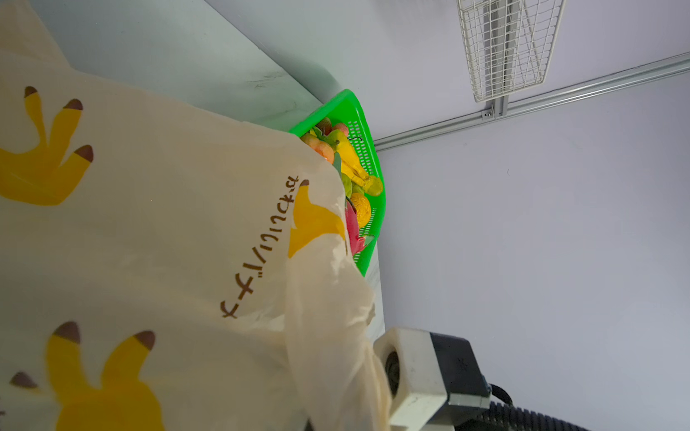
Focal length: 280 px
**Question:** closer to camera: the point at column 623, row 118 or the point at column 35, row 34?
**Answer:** The point at column 35, row 34.

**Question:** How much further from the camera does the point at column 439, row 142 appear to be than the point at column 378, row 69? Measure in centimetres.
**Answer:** 27.8 cm.

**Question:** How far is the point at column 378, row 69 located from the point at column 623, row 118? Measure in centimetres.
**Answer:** 61.9 cm.

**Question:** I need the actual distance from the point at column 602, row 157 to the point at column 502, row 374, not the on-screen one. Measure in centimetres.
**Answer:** 57.1 cm.

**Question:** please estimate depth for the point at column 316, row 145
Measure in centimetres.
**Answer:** 40.4 cm.

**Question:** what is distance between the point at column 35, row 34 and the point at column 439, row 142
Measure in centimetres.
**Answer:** 84.4 cm.

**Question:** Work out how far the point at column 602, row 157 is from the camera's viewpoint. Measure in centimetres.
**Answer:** 68.0 cm.

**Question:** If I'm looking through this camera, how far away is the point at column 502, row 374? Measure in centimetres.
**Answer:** 74.2 cm.

